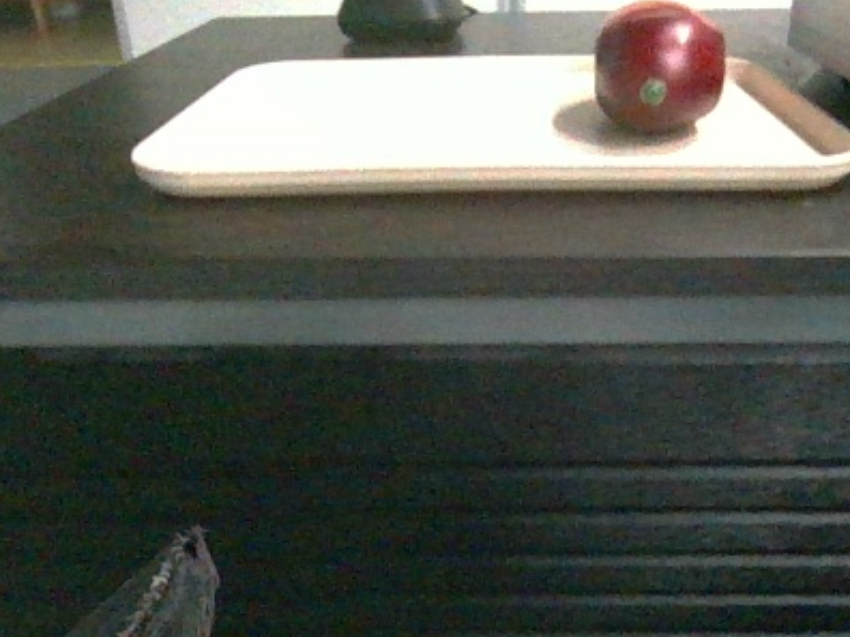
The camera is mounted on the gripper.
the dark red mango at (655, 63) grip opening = 2in.
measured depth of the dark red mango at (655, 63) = 15in.
